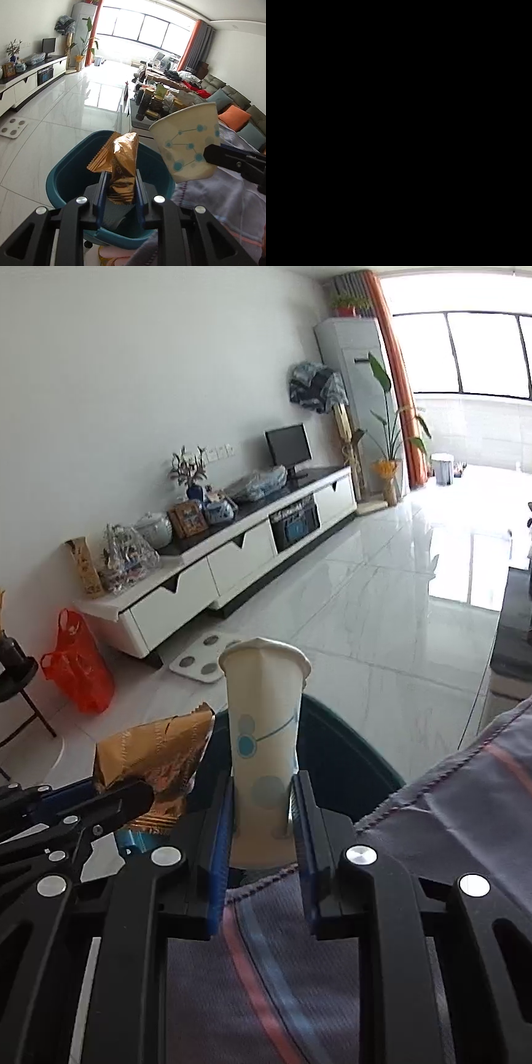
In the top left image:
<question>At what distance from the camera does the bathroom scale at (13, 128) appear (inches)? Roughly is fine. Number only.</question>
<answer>37</answer>
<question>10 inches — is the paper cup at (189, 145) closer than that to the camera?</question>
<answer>yes</answer>
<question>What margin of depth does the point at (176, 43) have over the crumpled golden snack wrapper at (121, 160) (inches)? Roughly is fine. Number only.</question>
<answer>149</answer>
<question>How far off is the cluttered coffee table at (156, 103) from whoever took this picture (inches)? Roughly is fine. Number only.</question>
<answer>42</answer>
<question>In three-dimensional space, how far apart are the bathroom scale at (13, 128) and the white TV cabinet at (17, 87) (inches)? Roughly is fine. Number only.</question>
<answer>19</answer>
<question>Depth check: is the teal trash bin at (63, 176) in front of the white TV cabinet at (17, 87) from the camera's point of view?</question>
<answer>yes</answer>
